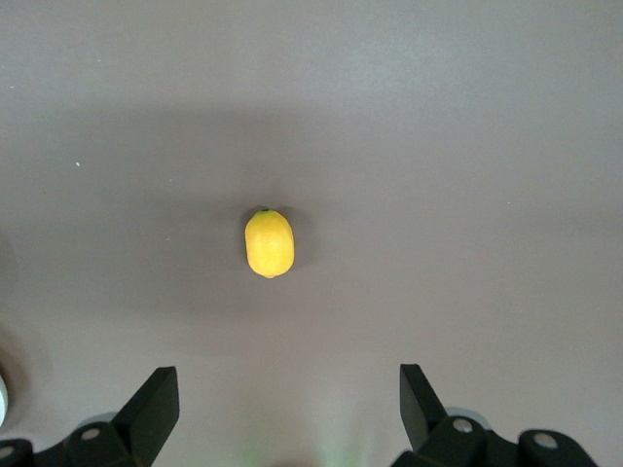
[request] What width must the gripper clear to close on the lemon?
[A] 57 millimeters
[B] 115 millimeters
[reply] A
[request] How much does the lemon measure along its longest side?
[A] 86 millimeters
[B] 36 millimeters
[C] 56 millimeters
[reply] A
